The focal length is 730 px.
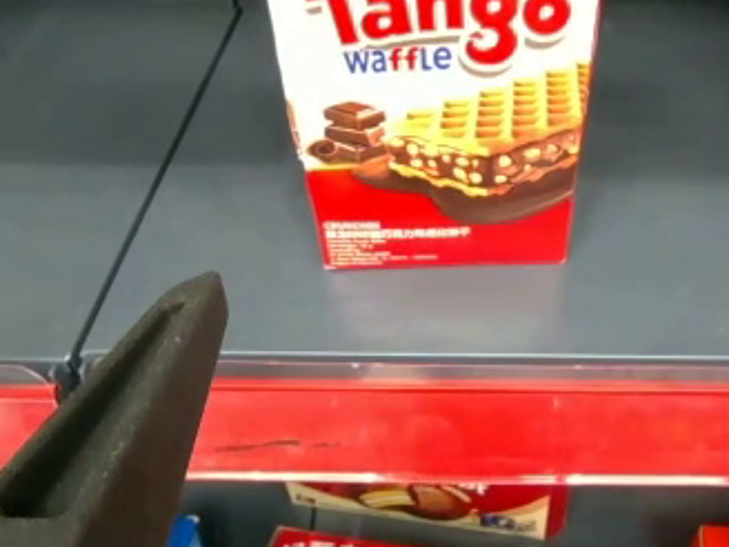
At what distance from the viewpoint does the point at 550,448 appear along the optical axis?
0.799 feet

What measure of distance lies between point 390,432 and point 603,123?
18.7cm

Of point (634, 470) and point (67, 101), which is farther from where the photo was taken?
point (67, 101)

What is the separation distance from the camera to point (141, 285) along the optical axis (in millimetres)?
291

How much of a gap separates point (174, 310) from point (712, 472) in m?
0.205

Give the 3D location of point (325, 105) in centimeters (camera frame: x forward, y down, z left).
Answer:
(23.5, -5.2, 1.2)

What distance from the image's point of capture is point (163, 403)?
0.097 metres

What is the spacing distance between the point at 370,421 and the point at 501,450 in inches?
1.84

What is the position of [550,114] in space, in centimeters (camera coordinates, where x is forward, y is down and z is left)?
(23.1, -5.0, -5.9)

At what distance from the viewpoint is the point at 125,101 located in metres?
0.387

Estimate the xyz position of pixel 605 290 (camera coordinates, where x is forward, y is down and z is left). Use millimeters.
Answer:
(263, 7, -89)

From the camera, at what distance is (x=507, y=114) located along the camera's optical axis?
0.764ft

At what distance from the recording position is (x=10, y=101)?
1.297 feet

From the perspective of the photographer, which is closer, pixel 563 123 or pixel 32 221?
pixel 563 123

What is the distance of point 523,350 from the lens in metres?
0.247

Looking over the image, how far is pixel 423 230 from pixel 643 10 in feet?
0.816

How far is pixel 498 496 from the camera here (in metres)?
0.564

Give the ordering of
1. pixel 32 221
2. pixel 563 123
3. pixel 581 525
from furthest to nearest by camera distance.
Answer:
1. pixel 581 525
2. pixel 32 221
3. pixel 563 123

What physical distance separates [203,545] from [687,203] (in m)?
0.417

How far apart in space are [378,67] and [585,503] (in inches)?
19.73

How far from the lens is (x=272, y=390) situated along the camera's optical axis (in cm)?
25.3

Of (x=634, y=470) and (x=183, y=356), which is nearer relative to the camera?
(x=183, y=356)

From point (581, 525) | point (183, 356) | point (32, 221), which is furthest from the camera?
point (581, 525)
